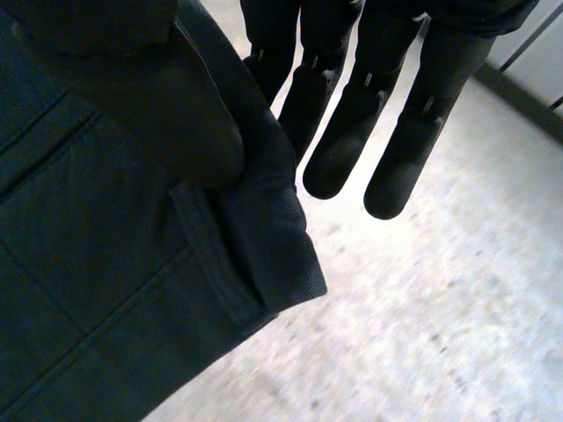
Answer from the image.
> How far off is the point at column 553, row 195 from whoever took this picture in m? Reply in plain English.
Roughly 0.977 meters from the viewpoint.
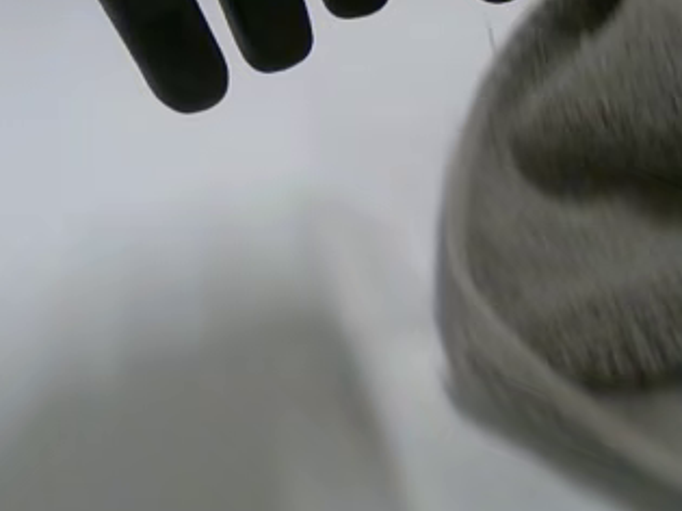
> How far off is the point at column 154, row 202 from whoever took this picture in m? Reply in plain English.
Roughly 0.436 meters from the viewpoint.
